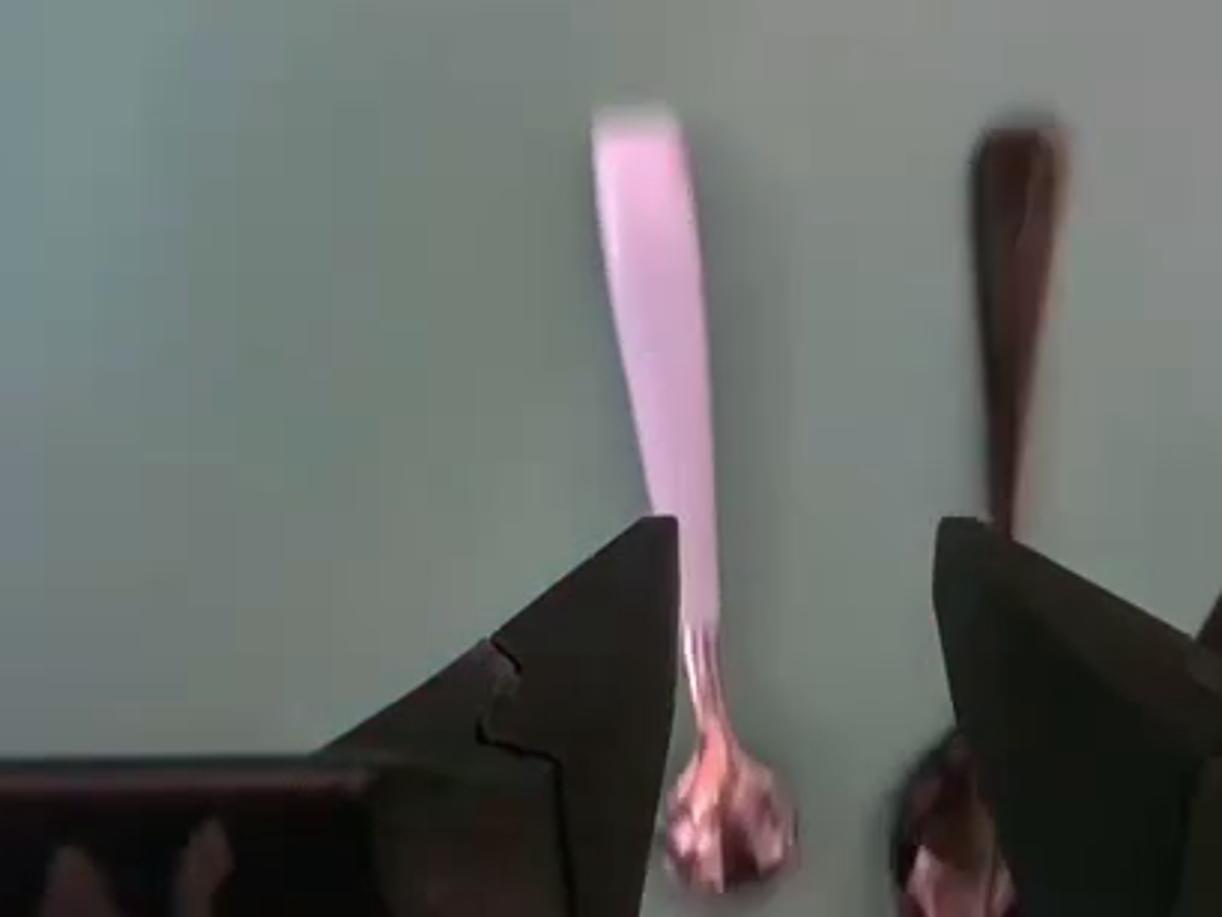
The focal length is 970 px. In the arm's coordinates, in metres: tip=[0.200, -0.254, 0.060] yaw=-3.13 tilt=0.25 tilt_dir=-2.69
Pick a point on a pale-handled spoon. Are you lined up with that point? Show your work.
Pale-handled spoon: pixel (664, 410)
Where the gripper would land: (704, 419)
Gap right in the image ≈ -0.007 m
Gap up in the image ≈ 0.002 m
Image right, in the arm's axes = (cos(yaw), sin(yaw)) = (cos(-3.13), sin(-3.13)) = (-1.000, -0.012)
Image up, in the arm's axes = (-sin(yaw), cos(yaw)) = (0.012, -1.000)
Move = gap right × image right + gap up × image up = -0.007 × (-1.000, -0.012) + 0.002 × (0.012, -1.000) = (0.007, -0.002) m
Goal = tip + move = (0.200, -0.254) + (0.007, -0.002) = (0.207, -0.256) m
Distance to move = √(0.007² + (-0.002)²) = 0.007 m
Lined up (within 0.02 m)? 0.007 < 0.02, so yes
